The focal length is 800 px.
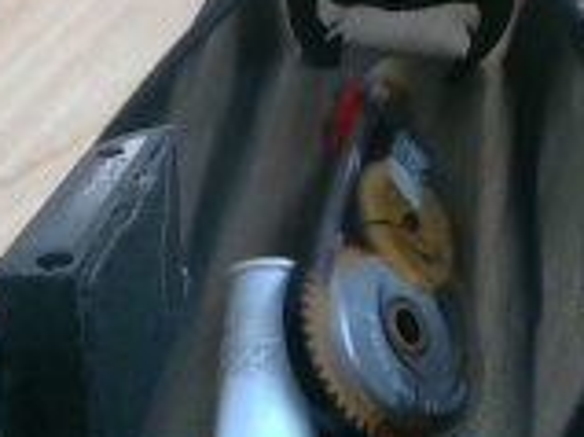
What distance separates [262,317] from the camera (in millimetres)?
167

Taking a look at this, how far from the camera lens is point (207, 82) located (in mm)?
222

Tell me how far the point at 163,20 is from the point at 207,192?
0.07m

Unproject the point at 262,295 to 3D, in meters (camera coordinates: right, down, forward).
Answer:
(-0.006, 0.016, 0.170)

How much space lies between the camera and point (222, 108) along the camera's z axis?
0.725ft

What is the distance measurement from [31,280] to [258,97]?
0.523 feet

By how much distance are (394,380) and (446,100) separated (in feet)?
0.31

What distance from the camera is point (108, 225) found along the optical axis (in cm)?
7.9

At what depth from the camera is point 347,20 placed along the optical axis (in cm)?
21.9

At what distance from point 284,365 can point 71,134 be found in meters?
0.10

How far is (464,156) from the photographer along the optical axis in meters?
0.21

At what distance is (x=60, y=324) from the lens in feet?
0.23

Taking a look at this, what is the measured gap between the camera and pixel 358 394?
15.3cm

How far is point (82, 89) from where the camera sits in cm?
23.2

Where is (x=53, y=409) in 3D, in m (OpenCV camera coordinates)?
(-0.022, 0.017, 0.074)

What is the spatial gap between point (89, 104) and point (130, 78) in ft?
0.05

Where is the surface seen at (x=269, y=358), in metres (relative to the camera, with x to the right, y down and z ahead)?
(-0.004, 0.028, 0.162)
